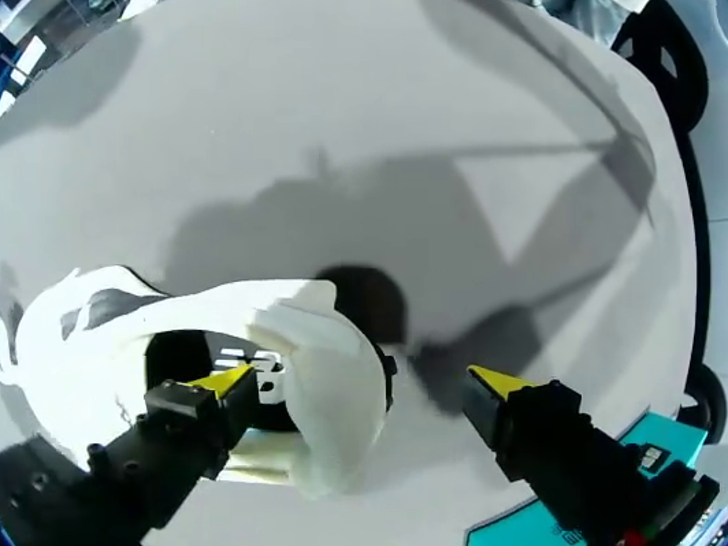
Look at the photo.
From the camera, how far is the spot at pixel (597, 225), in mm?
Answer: 218
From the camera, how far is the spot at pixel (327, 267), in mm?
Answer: 180
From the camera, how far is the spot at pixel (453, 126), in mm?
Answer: 192
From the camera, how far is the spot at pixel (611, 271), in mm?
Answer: 223
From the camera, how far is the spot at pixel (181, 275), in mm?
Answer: 165
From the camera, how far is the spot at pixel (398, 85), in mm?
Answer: 185
